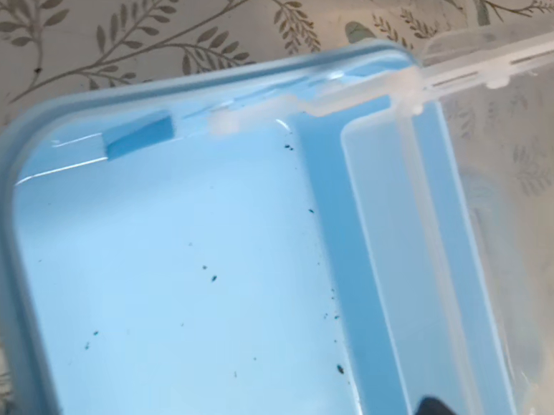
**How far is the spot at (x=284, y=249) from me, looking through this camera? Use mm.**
223mm

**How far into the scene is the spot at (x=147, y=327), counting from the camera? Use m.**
0.182m

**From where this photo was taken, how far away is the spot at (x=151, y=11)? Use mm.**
189mm

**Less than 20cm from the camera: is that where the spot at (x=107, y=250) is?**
yes

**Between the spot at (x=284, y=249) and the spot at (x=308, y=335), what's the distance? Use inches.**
1.5in

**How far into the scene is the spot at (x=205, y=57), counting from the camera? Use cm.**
20.5cm

